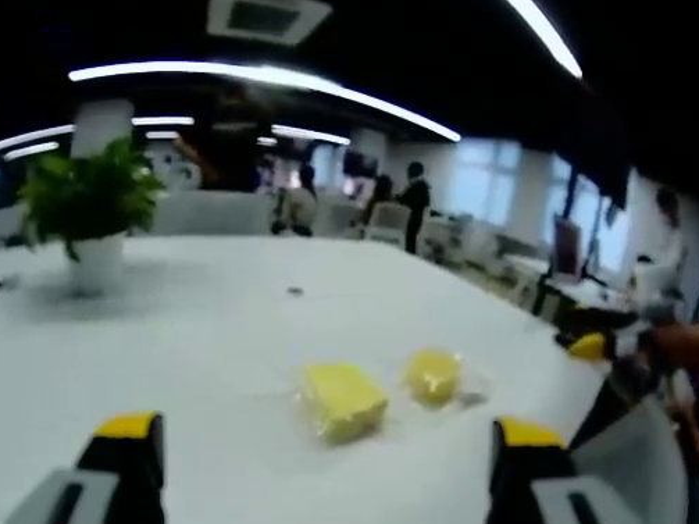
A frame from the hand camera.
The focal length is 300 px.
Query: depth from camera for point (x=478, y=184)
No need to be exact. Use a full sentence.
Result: The depth of point (x=478, y=184) is 186in.
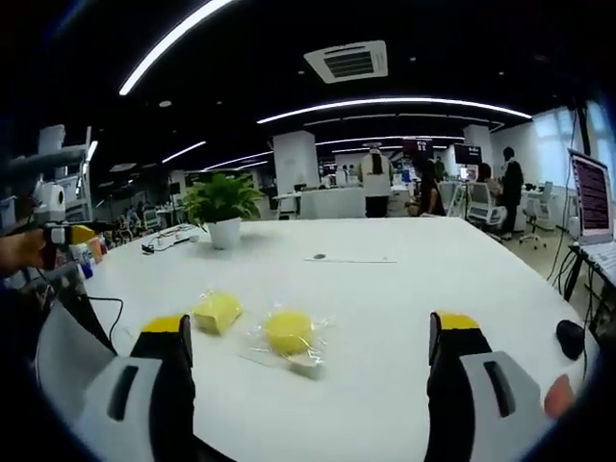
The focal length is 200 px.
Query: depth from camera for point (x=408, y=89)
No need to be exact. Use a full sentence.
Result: The depth of point (x=408, y=89) is 109in.
